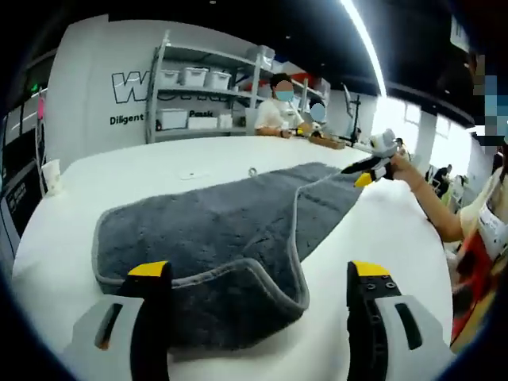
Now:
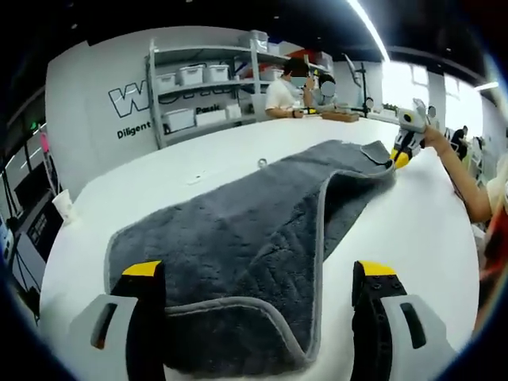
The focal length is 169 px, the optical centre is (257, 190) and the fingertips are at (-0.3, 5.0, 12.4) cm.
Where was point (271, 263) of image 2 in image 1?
[260, 249]
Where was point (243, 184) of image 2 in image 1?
[235, 187]
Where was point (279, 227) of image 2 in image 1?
[266, 225]
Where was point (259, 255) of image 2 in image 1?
[251, 244]
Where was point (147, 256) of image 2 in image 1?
[141, 236]
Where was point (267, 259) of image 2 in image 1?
[257, 245]
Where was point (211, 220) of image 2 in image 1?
[206, 212]
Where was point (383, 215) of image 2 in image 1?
[359, 228]
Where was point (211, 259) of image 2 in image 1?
[206, 245]
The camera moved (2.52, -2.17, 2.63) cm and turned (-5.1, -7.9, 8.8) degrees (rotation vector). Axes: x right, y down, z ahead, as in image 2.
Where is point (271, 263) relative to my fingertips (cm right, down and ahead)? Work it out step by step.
In image 1: (260, 249)
Lens distortion: small
With the camera's turn undone = (260, 249) rotated by (5.1, 7.9, -8.8) degrees = (291, 230)
Parallax in y = 230 - 263 = -33 px
Pixels from centre = 230 - 190 = 40 px
Depth = (focal length * move down - pixels from centre * move ahead) / parallax = (169 * (-2.17) - 40 * 2.63) / (-33) = (-366.73 - 105.2) / (-33) = -471.93 / (-33) = 14.3 cm
Right of the camera ~ 1.2 cm
Down from the camera ~ 6.6 cm
From the fingertips = (right, down, depth) - fingertips = (1.2, 6.6, 14.3) - (-0.3, 5.0, 12.4) = (1.5, 1.6, 1.9) cm
Is that point where the fingertips would close? no
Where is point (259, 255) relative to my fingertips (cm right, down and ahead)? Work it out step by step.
In image 1: (251, 244)
Lens distortion: small
With the camera's turn undone = (251, 244) rotated by (5.1, 7.9, -8.8) degrees = (281, 227)
Parallax in y = 227 - 255 = -28 px
Pixels from centre = 227 - 190 = 37 px
Depth = (focal length * move down - pixels from centre * move ahead) / parallax = (169 * (-2.17) - 37 * 2.63) / (-28) = (-366.73 - 97.31) / (-28) = -464.04 / (-28) = 16.6 cm
Right of the camera ~ 0.2 cm
Down from the camera ~ 6.7 cm
From the fingertips = (right, down, depth) - fingertips = (0.2, 6.7, 16.6) - (-0.3, 5.0, 12.4) = (0.5, 1.7, 4.2) cm
Is that point where the fingertips would close? no
